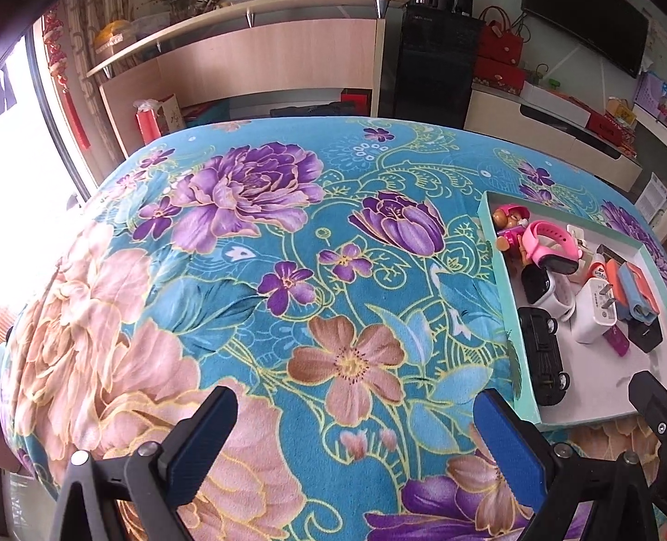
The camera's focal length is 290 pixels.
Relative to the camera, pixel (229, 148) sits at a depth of 0.384 meters.
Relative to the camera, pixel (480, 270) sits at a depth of 0.228 meters.
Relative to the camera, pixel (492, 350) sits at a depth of 0.177 meters.
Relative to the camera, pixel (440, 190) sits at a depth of 0.303 meters.
